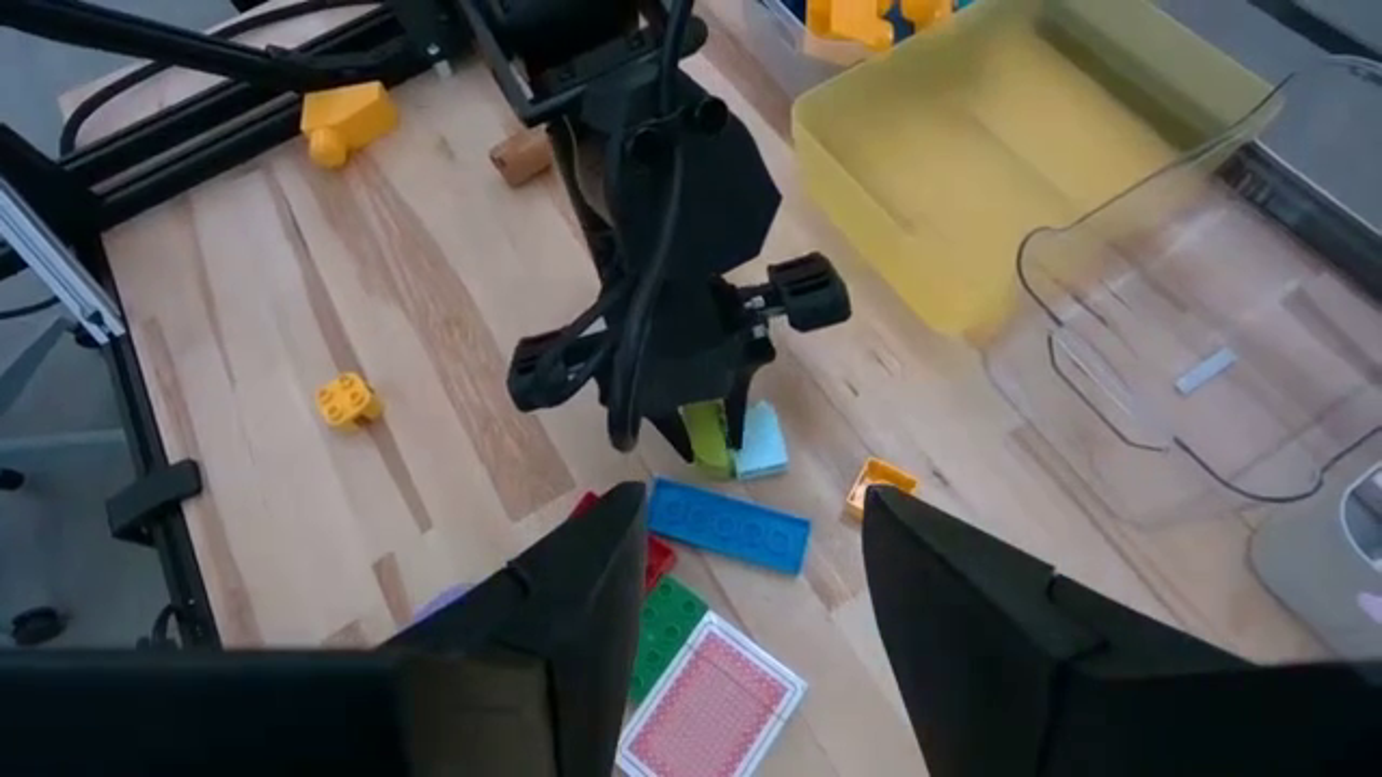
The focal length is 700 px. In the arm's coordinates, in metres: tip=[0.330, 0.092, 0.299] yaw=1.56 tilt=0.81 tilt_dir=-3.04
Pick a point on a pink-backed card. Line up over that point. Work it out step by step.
Pink-backed card: pixel (713, 702)
Where the gripper would land: (776, 660)
Error right in the picture ≈ -0.034 m
Error up in the picture ≈ -0.020 m
Picture right, in the arm's axes = (cos(yaw), sin(yaw)) = (cos(1.56), sin(1.56)) = (0.011, 1.000)
Picture up, in the arm's axes = (-sin(yaw), cos(yaw)) = (-1.000, 0.011)
Move = error right × picture right + error up × picture up = -0.034 × (0.011, 1.000) + (-0.020) × (-1.000, 0.011) = (0.020, -0.034) m
Goal = tip + move = (0.330, 0.092) + (0.020, -0.034) = (0.350, 0.058) m
Length of the move = √(0.020² + (-0.034)²) = 0.039 m
Lined up already (within 0.02 m)? 0.039 ≥ 0.02, so no
